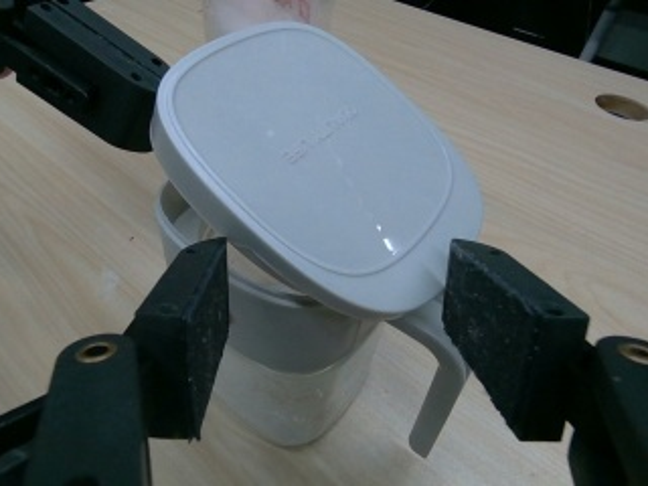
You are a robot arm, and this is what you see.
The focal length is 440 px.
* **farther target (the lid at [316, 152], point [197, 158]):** lid at [316, 152]
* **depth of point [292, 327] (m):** 0.112
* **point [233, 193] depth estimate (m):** 0.088
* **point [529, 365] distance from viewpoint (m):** 0.070
